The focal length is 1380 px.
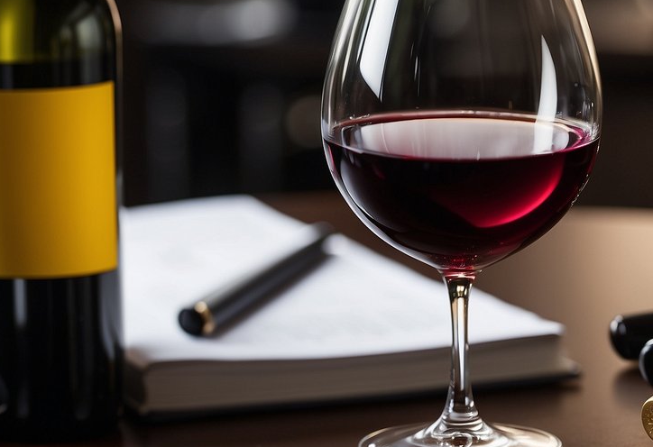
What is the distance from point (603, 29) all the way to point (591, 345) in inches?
79.6

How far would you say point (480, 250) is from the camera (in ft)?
2.52

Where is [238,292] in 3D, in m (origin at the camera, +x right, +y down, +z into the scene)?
(-0.06, 0.05, 1.01)

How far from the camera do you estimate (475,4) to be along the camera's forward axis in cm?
73

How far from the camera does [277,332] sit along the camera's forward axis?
0.96 meters

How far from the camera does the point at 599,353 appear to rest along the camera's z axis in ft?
3.26

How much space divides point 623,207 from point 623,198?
0.03m

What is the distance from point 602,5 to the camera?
3.37 meters

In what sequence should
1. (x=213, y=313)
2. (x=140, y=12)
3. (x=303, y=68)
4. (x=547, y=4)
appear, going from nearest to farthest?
(x=547, y=4)
(x=213, y=313)
(x=303, y=68)
(x=140, y=12)

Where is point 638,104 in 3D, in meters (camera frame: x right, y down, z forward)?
(0.63, -0.24, 2.74)

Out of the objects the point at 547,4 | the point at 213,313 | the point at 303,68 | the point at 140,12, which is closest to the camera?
the point at 547,4

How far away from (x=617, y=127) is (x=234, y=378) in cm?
202

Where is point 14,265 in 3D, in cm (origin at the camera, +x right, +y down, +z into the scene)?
(-18, 2, 81)

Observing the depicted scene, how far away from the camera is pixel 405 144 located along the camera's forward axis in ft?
2.41

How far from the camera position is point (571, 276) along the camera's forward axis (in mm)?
1218

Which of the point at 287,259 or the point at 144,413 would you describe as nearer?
the point at 144,413

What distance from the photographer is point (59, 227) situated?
0.80 metres

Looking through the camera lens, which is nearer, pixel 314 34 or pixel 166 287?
pixel 166 287

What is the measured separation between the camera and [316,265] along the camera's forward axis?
1.15 meters

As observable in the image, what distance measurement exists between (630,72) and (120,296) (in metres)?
1.99

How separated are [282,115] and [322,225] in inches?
68.7

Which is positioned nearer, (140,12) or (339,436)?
(339,436)

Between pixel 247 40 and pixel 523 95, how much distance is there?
224cm
